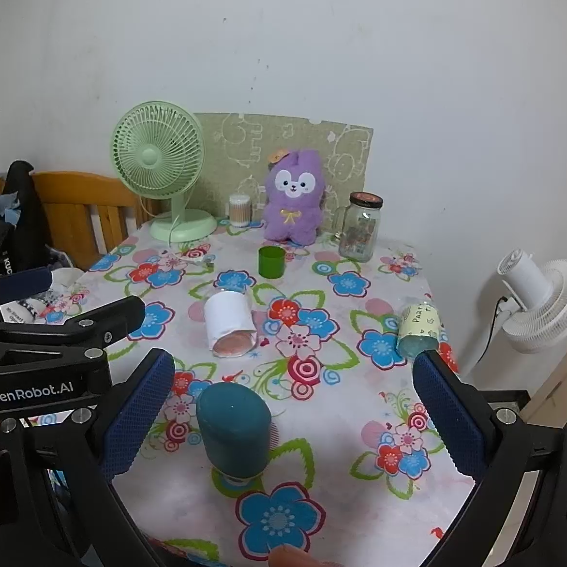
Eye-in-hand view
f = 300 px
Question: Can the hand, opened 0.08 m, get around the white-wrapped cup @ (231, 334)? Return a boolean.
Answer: True

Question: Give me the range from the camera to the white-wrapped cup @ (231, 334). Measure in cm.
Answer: The depth is 36.3 cm.

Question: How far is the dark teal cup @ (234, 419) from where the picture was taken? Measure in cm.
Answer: Looks like 20.3 cm.

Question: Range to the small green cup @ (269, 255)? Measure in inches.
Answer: That's 22.8 in.

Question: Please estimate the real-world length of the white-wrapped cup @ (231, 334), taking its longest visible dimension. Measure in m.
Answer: Best guess, 0.091 m.

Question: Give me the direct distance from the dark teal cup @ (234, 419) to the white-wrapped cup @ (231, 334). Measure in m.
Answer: ~0.167 m

